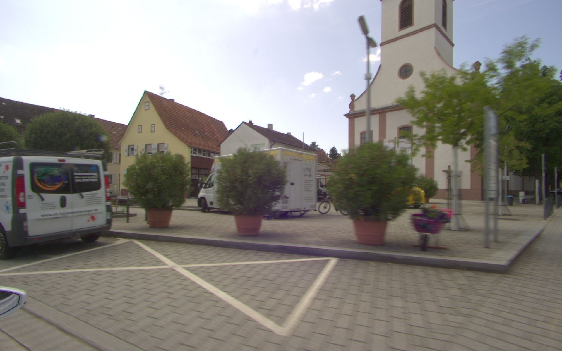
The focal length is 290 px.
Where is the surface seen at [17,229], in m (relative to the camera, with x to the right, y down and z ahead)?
(-4.83, 0.85, 5.26)

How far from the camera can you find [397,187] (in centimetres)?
536

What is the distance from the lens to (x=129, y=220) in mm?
9980

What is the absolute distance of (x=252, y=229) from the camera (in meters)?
6.99

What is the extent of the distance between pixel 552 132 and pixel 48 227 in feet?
108

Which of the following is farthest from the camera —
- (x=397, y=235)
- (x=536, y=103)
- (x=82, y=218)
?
(x=536, y=103)

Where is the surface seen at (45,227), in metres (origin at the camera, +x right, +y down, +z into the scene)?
(-4.57, 0.87, 5.58)

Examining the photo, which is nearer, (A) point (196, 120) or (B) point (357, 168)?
(B) point (357, 168)

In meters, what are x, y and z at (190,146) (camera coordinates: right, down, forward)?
(-10.56, -3.89, 33.39)

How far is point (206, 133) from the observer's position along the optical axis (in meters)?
42.0

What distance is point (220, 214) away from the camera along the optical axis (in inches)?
531

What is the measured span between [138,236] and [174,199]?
1.45m

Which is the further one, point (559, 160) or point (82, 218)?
point (559, 160)

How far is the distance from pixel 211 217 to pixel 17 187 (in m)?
7.28

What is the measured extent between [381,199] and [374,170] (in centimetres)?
98

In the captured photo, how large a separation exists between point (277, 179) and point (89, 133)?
9262 millimetres

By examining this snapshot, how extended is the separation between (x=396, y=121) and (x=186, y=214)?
3179 centimetres

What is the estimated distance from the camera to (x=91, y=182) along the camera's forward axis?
704 cm

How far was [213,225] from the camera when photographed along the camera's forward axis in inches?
363

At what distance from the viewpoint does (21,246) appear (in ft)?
18.8

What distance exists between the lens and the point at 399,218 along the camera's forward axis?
5.87 metres

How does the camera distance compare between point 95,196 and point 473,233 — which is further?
point 473,233

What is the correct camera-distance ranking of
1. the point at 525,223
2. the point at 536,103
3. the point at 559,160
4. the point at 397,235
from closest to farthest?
1. the point at 397,235
2. the point at 536,103
3. the point at 525,223
4. the point at 559,160
